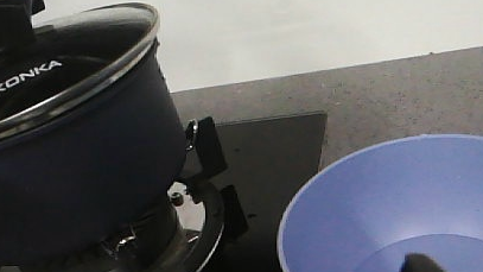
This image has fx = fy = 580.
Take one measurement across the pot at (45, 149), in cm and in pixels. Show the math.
True size ≈ 12.5 cm
Edge pixels: (15, 50), (63, 254)
Size in pixels = √((63 - 15)² + (254 - 50)²) = 210 px
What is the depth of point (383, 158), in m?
0.35
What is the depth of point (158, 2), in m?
0.61
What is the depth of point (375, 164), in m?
0.35
